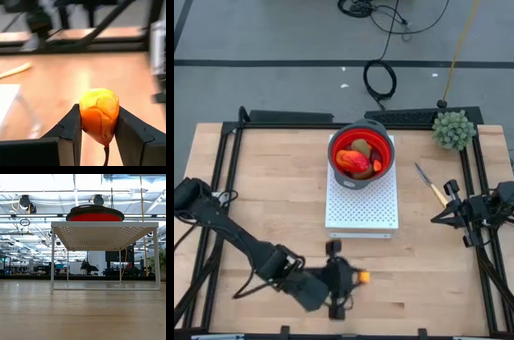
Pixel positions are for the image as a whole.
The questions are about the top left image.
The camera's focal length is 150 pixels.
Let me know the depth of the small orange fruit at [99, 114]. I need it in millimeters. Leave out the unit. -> 89
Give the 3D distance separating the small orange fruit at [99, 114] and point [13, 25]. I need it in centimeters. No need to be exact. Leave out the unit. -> 300
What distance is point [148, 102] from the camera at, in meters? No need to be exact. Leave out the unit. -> 0.37
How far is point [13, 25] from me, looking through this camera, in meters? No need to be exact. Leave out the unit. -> 2.62
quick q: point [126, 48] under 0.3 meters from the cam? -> No.
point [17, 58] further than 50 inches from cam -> No.
